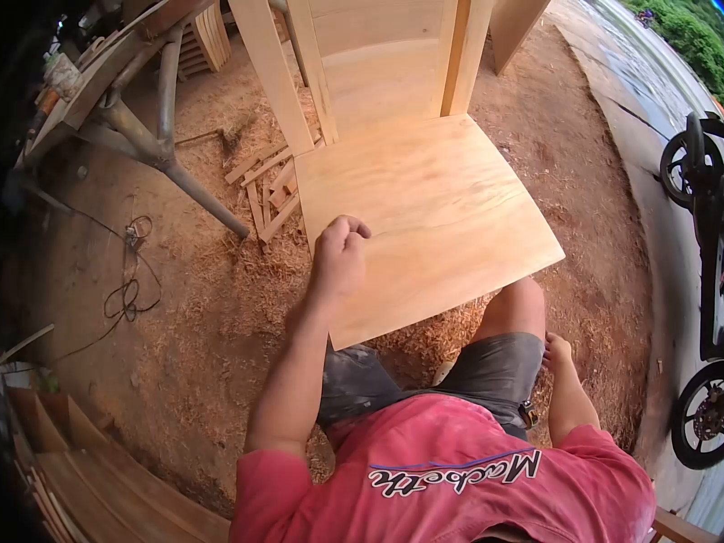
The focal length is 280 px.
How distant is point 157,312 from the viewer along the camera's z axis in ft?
3.027

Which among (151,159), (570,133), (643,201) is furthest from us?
(570,133)

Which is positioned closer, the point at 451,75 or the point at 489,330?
the point at 451,75

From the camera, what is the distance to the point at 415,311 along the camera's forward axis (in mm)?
416

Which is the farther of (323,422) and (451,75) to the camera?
(323,422)

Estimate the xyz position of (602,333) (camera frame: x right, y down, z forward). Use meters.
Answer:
(0.839, 0.220, 0.687)

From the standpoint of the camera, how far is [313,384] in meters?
0.360

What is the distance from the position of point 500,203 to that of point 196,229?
1133mm

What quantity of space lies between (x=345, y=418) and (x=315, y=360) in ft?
0.727

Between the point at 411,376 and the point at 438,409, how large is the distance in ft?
1.452

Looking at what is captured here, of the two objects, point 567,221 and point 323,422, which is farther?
point 567,221

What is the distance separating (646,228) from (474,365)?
1.032 m

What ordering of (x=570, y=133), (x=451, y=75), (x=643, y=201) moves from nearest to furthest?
(x=451, y=75) → (x=643, y=201) → (x=570, y=133)

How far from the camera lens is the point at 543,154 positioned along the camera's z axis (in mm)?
942

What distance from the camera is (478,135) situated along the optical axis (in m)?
0.512

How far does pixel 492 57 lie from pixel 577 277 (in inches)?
53.38

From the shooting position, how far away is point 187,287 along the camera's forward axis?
3.139ft

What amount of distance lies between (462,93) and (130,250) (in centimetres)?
145.8

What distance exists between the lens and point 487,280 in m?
0.428

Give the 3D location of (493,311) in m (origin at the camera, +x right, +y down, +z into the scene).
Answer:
(0.299, 0.092, 0.583)

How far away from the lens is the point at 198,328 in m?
0.911

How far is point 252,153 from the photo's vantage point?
1.042m

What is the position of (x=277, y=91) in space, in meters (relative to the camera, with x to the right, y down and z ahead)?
(-0.145, -0.294, 0.374)
